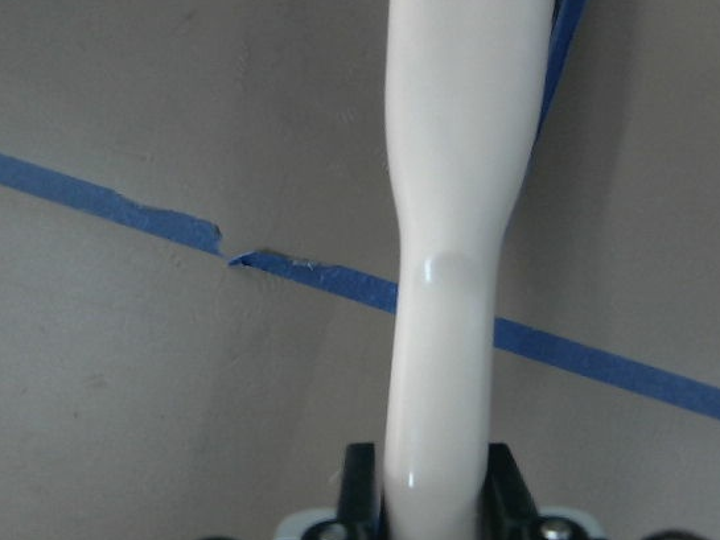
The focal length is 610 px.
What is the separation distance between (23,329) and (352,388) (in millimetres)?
114

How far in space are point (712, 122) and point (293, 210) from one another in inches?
5.30

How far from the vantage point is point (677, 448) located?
0.198 metres

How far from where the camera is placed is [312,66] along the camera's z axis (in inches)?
7.69

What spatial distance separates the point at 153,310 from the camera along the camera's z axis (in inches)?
8.20

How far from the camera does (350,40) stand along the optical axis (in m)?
0.193

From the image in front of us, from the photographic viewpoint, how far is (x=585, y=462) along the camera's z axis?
20.1 centimetres

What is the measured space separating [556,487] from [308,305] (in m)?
0.102

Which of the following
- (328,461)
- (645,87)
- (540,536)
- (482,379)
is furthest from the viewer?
(328,461)

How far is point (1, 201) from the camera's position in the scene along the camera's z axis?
209mm

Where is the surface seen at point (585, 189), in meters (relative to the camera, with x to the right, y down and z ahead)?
(0.072, -0.026, 0.192)

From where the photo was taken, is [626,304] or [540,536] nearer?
[540,536]

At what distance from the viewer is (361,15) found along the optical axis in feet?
0.630

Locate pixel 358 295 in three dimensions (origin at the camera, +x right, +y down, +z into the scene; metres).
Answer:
(0.000, 0.008, 0.202)

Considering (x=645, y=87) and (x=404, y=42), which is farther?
(x=645, y=87)

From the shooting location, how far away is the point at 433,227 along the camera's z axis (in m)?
0.140

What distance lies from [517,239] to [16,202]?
0.545 feet

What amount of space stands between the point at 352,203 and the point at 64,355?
0.111 m

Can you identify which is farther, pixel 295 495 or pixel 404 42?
pixel 295 495

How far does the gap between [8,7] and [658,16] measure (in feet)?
0.680

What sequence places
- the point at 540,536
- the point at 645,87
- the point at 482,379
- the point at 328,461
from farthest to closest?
the point at 328,461
the point at 645,87
the point at 482,379
the point at 540,536

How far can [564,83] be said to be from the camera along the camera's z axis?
0.189m

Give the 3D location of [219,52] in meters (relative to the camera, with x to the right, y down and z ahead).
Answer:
(-0.045, -0.070, 0.197)
